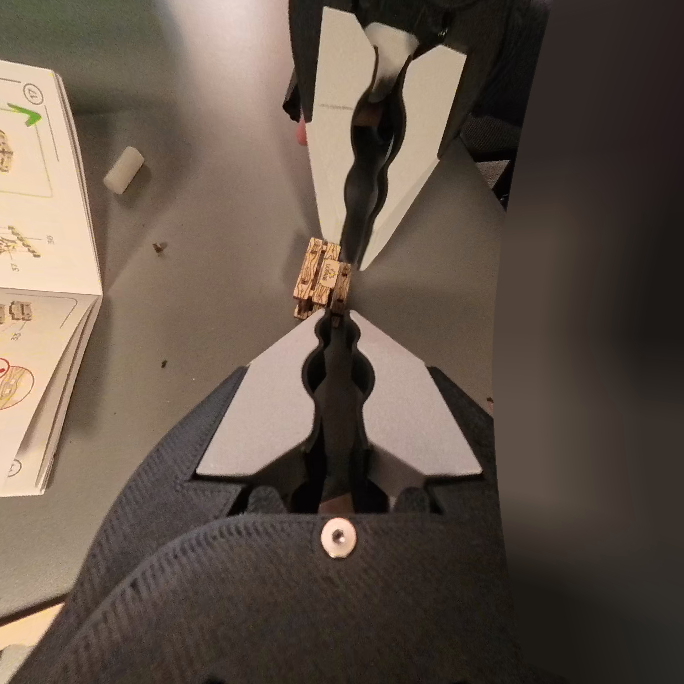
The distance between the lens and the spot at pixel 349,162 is 13.6 centimetres.
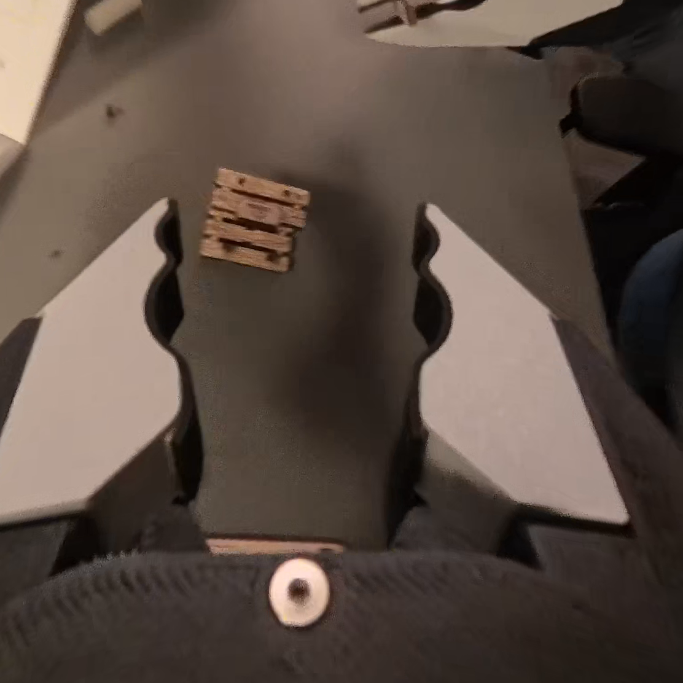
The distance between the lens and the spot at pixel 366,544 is 19.3 centimetres.
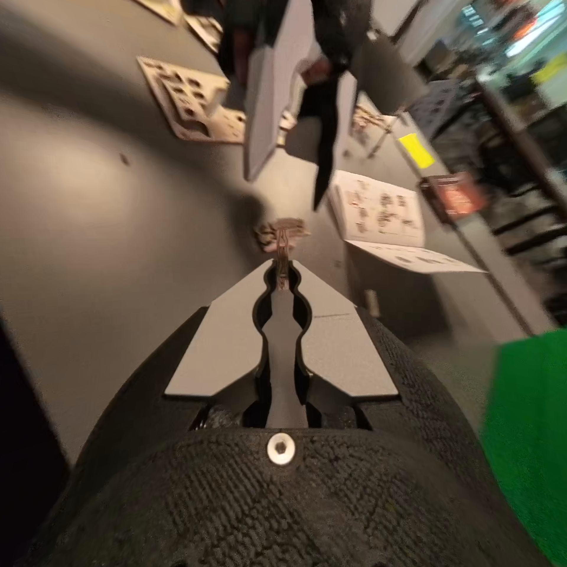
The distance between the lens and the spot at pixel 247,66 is 14.9 centimetres.
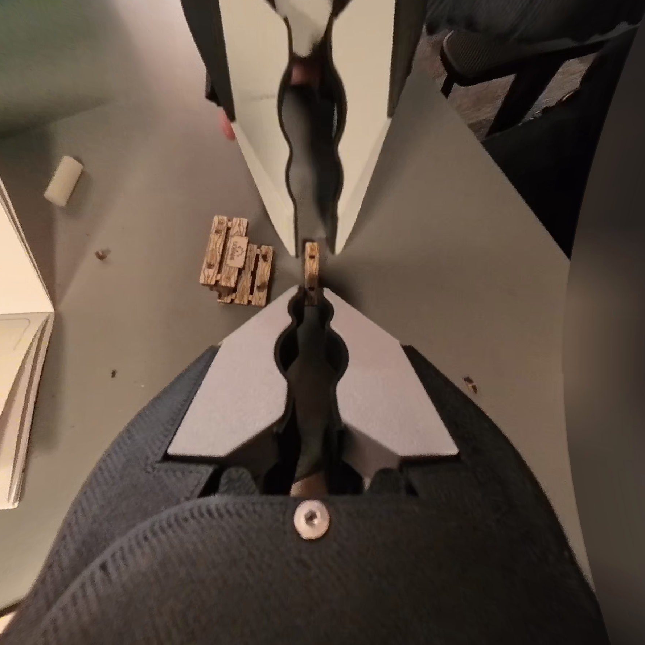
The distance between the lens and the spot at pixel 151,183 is 17.1 centimetres.
